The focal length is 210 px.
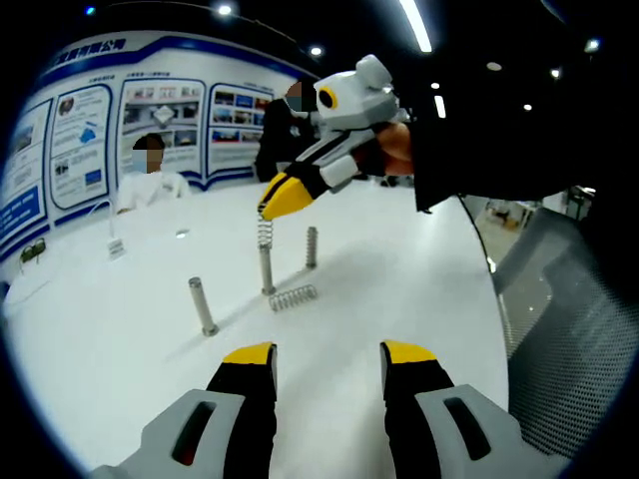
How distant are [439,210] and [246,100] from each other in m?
2.45

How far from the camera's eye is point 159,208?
643 millimetres

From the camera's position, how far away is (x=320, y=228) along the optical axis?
0.47 metres

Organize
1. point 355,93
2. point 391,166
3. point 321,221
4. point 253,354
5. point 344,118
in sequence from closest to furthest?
point 253,354 < point 355,93 < point 344,118 < point 391,166 < point 321,221

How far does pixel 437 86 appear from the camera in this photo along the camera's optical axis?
278.3cm

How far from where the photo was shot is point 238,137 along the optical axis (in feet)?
6.92

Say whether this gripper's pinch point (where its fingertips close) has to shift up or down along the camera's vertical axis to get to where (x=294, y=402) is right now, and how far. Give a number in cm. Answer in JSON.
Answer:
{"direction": "down", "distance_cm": 5.2}

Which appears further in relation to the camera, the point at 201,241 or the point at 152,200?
the point at 152,200

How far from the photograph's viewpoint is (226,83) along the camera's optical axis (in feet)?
5.46

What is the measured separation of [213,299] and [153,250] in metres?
0.23

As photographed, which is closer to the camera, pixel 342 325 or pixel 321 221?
pixel 342 325

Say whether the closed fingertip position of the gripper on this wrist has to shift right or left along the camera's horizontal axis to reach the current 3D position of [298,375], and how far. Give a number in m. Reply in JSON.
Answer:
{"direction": "left", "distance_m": 0.024}

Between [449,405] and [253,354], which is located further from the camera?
[253,354]

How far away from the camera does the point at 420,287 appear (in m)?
0.26

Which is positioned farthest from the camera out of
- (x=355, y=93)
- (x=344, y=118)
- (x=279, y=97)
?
(x=279, y=97)

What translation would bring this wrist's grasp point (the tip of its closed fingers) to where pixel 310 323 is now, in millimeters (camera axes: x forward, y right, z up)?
(81, -18, -19)

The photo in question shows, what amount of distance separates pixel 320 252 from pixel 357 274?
0.09 m

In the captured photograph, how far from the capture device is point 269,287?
0.765ft

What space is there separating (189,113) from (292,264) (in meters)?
2.23

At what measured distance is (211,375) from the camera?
0.12 metres

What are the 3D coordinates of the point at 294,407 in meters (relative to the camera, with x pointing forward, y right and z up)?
(0.113, -0.021, -0.112)

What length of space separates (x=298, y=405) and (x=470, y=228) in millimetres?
701

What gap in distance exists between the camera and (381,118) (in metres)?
0.18

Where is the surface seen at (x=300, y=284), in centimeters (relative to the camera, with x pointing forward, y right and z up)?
(25.9, -3.1, -5.0)

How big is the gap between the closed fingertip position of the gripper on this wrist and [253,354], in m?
0.05

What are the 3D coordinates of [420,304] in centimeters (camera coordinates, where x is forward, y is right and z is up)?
(22.6, 11.4, -7.1)

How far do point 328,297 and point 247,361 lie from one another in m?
0.16
